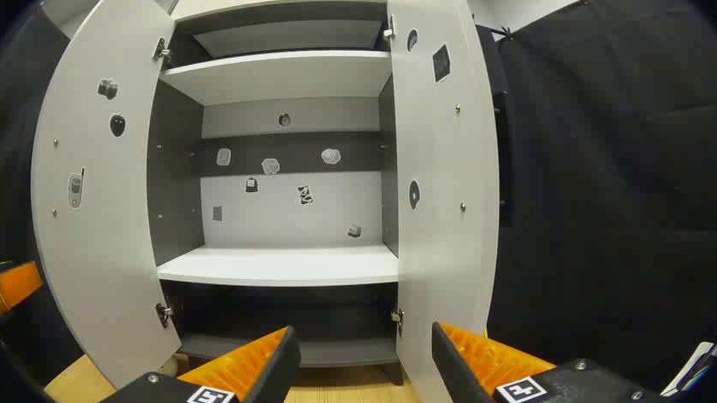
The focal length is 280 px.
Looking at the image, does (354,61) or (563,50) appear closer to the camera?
(354,61)

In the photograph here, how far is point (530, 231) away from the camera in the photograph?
38.17 inches

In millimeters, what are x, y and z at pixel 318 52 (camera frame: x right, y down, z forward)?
(-81, -338, 470)

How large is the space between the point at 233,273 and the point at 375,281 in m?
0.255

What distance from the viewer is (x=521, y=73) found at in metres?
1.032

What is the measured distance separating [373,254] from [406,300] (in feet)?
0.680

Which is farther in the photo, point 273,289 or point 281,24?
point 273,289

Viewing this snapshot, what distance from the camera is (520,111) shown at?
3.428ft

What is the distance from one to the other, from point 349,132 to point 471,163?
0.555m

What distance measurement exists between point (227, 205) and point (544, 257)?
1157 millimetres

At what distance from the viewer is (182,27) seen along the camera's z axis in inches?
16.54

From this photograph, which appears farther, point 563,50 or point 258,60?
point 563,50

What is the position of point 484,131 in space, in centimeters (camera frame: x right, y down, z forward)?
(10.0, -6.3, 19.4)

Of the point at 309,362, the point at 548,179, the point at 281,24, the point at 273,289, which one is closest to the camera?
the point at 309,362

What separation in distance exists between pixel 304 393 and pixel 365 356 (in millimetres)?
188

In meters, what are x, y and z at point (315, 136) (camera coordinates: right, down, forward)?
(-0.115, -0.199, 0.716)

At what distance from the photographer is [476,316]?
0.200m

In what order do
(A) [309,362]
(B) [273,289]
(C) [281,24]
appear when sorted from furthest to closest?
1. (B) [273,289]
2. (C) [281,24]
3. (A) [309,362]

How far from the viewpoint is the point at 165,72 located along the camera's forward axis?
418 millimetres

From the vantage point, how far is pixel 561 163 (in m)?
0.868

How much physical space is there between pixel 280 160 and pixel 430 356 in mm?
624

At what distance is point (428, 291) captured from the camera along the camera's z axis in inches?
12.34

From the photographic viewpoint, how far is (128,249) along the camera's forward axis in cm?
32.4
